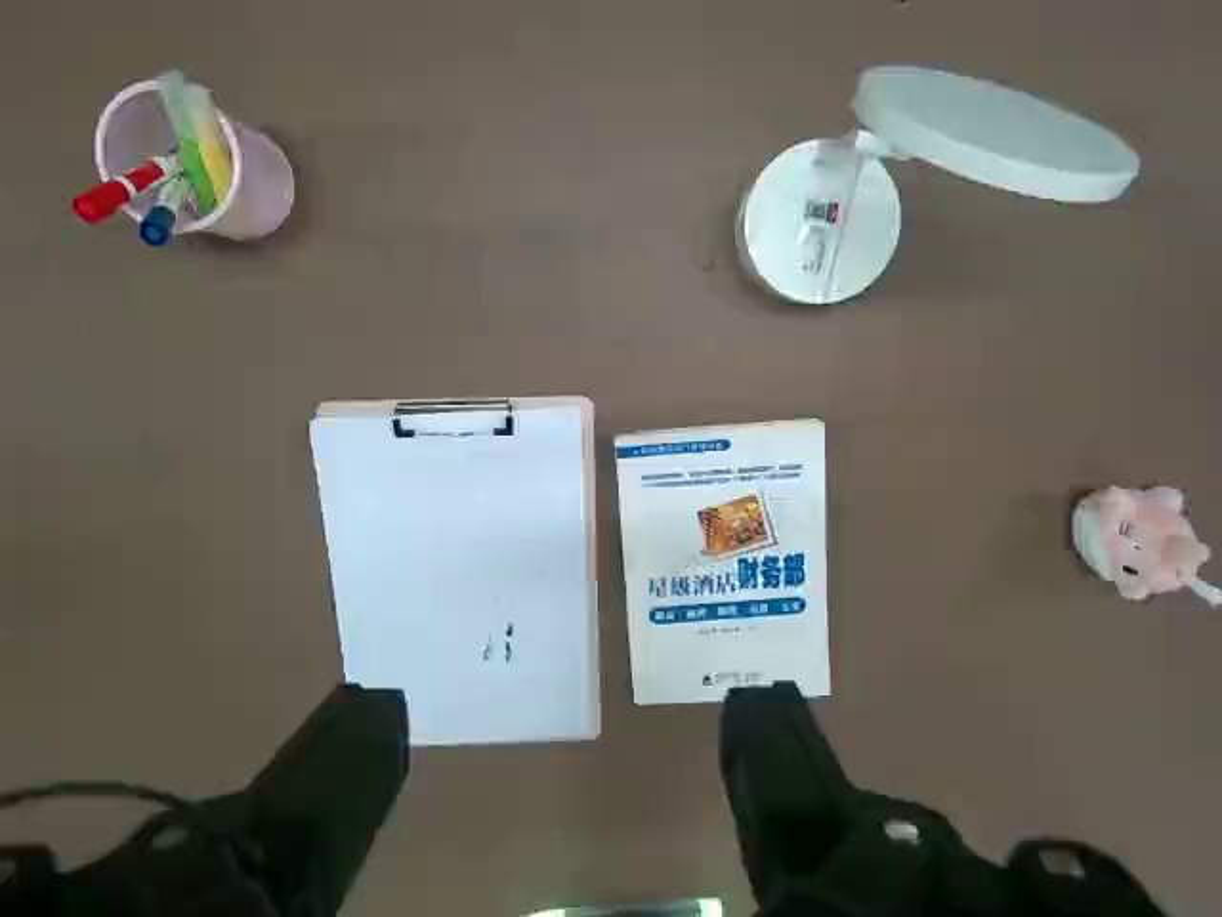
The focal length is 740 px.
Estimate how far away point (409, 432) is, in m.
0.591
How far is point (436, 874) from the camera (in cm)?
69.1
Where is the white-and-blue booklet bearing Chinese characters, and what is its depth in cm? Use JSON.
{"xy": [724, 558], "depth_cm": 61.6}
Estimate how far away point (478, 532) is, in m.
0.612
